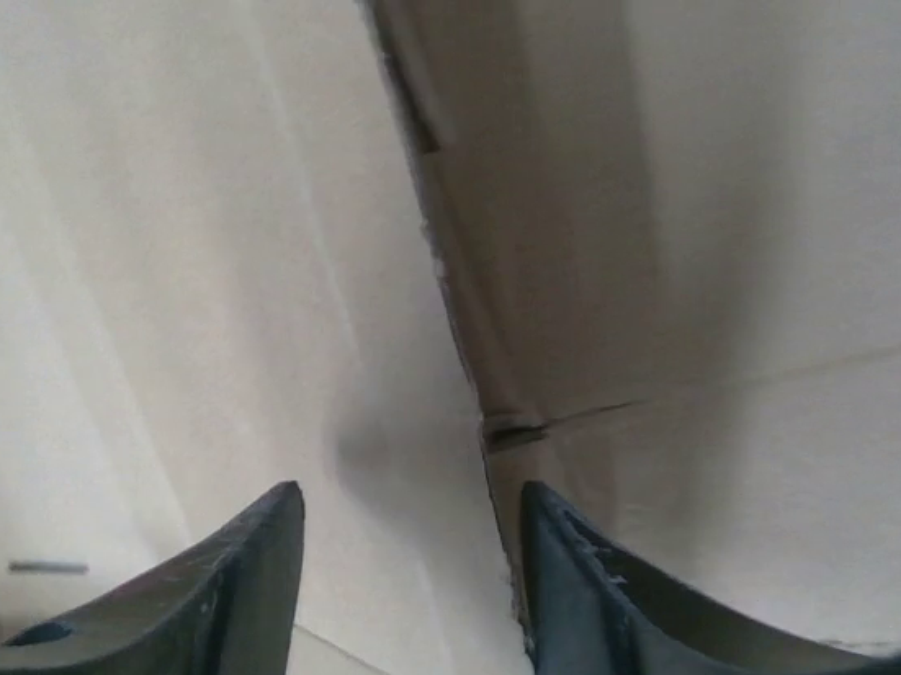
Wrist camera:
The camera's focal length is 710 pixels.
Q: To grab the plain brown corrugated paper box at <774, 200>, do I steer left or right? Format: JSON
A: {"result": "right"}
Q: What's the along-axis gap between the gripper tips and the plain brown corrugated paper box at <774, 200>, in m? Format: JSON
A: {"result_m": 0.02}
